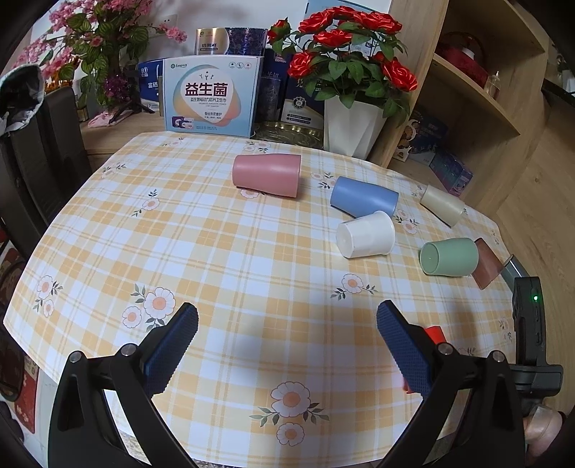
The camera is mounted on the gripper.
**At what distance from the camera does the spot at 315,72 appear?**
Approx. 35.1 cm.

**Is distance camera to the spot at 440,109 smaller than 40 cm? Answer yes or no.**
No.

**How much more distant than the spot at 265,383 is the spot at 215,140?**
Approx. 29.5 cm.

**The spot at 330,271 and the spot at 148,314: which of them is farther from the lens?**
The spot at 330,271.

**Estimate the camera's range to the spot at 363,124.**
Approx. 43.3 cm.

